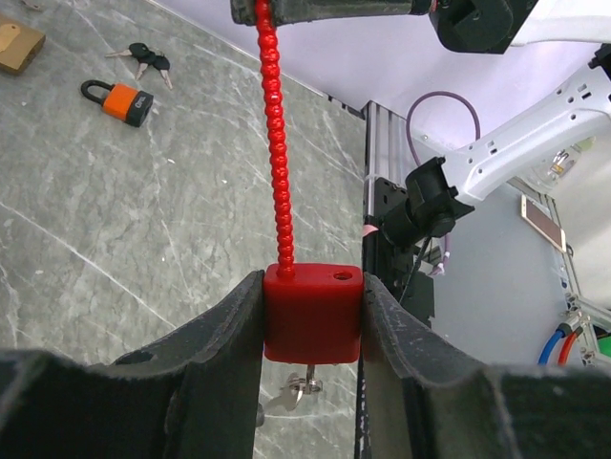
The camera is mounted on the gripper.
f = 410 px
I'm wondering whether the small orange padlock near column 125, row 104 is less wide than 2 centimeters. True or false? -> false
Please tell me how long the small orange padlock near column 125, row 104 is. (in centimeters) -> 7.8
From where this photo was taken, how far away is the brass padlock near column 2, row 42 (centimeters)? -> 43.0
At what distance from the camera does the small orange padlock near column 125, row 104 appear (centimeters)? -> 47.1
